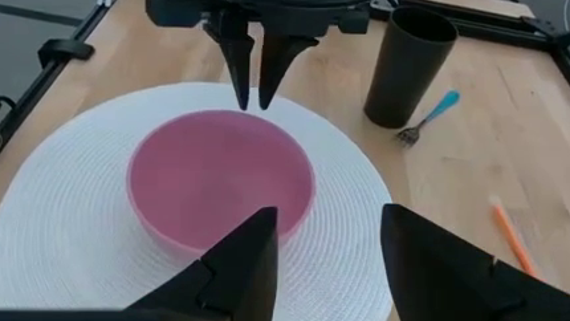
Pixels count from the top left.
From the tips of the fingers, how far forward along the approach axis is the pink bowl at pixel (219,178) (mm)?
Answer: roughly 269 mm
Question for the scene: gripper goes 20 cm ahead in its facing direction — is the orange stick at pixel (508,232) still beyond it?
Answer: yes
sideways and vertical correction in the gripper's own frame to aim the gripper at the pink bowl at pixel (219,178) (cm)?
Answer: left by 7.3 cm, down by 11.2 cm
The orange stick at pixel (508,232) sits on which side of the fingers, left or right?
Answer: right
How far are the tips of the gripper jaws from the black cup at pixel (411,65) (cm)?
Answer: roughly 38.9 cm
